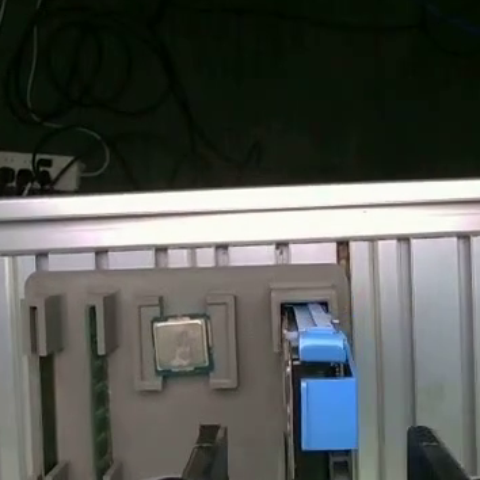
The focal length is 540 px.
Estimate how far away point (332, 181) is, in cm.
118.2
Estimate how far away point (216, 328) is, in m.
0.34
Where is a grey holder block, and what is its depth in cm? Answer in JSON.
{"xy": [248, 292], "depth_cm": 34.5}
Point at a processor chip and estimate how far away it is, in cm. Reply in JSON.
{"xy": [181, 345], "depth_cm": 33.3}
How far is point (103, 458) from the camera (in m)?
0.33
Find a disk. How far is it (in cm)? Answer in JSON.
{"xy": [327, 406], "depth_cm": 19.4}
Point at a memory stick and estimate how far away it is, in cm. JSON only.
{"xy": [99, 395], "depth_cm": 32.9}
